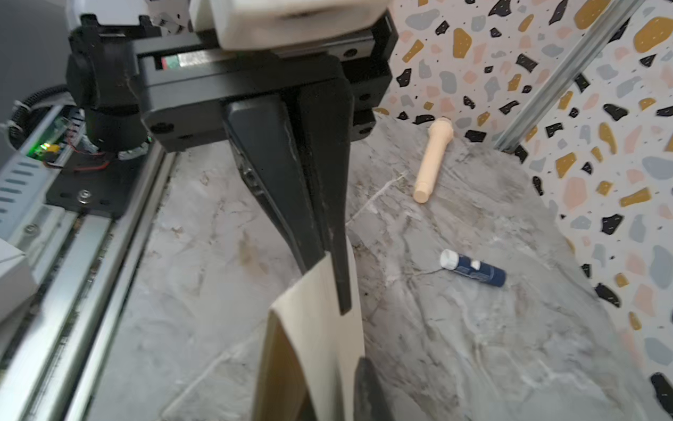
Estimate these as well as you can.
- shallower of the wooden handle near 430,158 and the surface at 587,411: The surface at 587,411.
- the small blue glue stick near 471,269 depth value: 20 inches.
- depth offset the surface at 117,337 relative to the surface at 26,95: -4 inches.
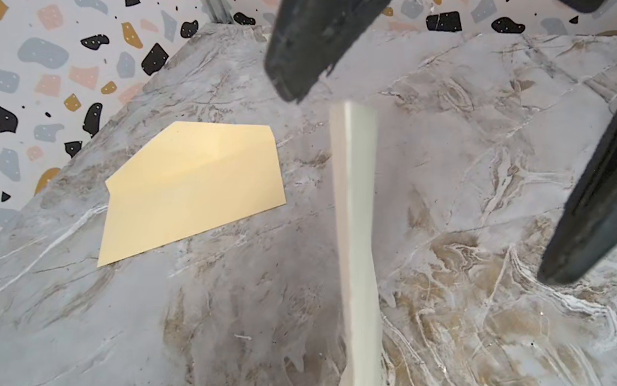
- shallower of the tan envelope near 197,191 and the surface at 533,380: The surface at 533,380.
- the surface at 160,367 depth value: 15 inches.
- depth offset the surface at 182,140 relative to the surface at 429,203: 6 inches.
